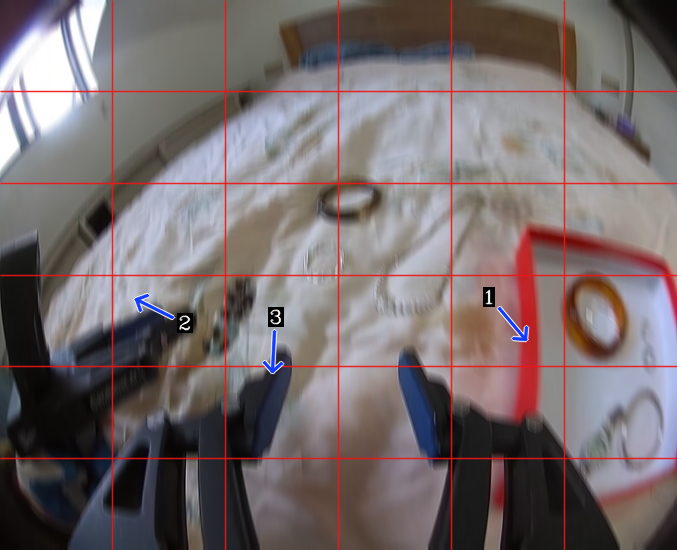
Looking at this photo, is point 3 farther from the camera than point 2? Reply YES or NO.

NO

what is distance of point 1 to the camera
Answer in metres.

around 0.145 m

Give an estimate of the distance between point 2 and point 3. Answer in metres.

around 0.299 m

